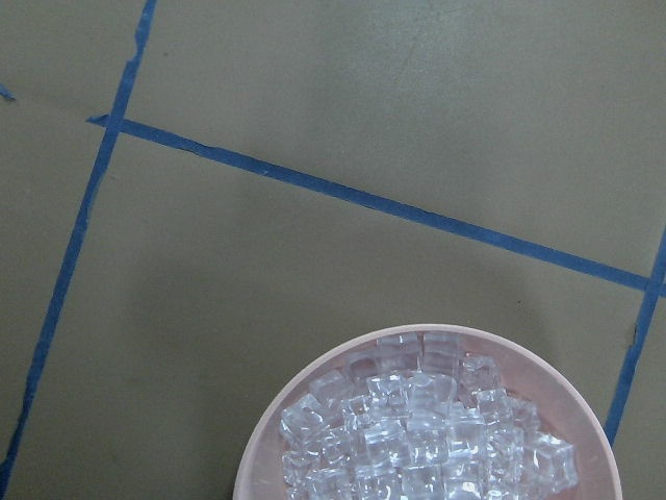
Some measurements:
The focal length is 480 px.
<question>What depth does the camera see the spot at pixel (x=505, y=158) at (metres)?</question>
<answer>0.346m</answer>
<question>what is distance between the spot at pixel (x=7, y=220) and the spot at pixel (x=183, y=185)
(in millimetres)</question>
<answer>129mm</answer>
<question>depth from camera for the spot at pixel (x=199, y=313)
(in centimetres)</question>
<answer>34.5cm</answer>
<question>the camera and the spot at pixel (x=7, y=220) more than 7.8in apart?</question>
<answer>Yes</answer>
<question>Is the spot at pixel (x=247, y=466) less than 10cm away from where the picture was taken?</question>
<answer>No</answer>
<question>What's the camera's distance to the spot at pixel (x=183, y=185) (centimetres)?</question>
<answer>34.5cm</answer>
